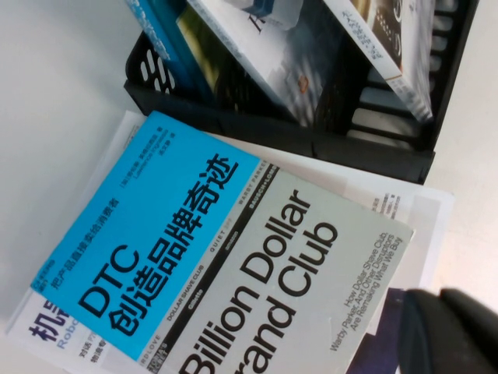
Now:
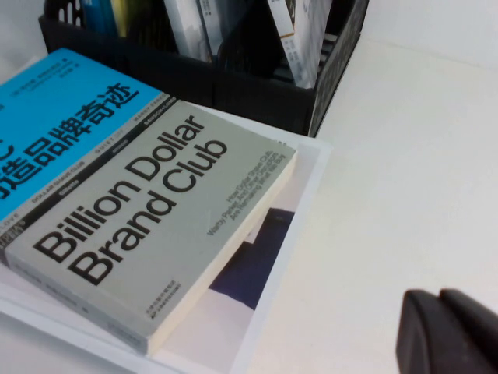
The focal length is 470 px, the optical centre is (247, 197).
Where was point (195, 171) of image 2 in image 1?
[308, 266]
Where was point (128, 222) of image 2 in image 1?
[255, 338]
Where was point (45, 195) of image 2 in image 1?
[177, 310]
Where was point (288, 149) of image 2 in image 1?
[404, 228]
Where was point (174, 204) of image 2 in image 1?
[294, 312]
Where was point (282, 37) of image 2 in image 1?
[386, 79]
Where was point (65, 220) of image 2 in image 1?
[200, 339]
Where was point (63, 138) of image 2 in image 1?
[178, 236]
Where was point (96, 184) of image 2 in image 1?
[218, 292]
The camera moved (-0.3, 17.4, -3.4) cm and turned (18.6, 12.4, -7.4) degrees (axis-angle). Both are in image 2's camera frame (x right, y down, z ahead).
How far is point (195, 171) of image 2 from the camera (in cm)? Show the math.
Same point in image 1: (308, 266)
Lens distortion: small
Without the rotation = (308, 266) rotated by (-18.6, -12.4, 7.4) degrees = (185, 437)
Disparity in y = 437 - 171 = 266 px
Pixels from centre = 437 - 197 = 240 px
Depth = (focal length × move down - pixels from centre × move ahead) / disparity = (470 × 17.4 - 240 × (-3.4)) / 266 = (8178 - (-816)) / 266 = 8994 / 266 = 33.8 cm
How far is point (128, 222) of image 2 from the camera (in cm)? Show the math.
Same point in image 1: (255, 338)
Lens distortion: small
Without the rotation = (255, 338) rotated by (-18.6, -12.4, 7.4) degrees = (110, 529)
Disparity in y = 529 - 222 = 307 px
Pixels from centre = 529 - 197 = 332 px
Depth = (focal length × move down - pixels from centre × move ahead) / disparity = (470 × 17.4 - 332 × (-3.4)) / 307 = (8178 - (-1128.8)) / 307 = 9306.8 / 307 = 30.3 cm
